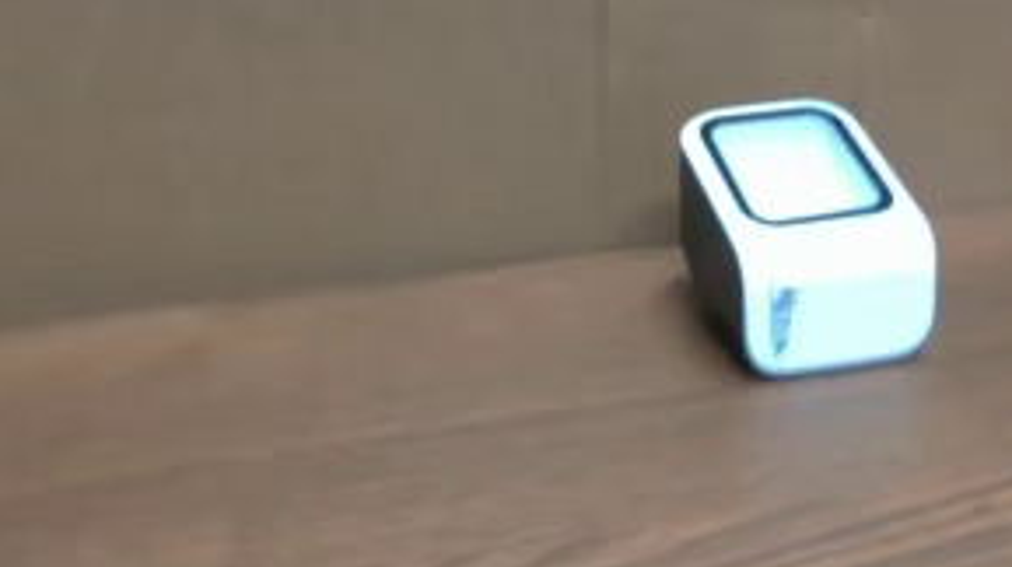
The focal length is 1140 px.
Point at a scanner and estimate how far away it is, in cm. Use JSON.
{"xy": [810, 236], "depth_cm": 49.5}
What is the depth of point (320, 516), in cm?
43.9
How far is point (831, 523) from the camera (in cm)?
41.4
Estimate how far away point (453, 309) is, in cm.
59.8
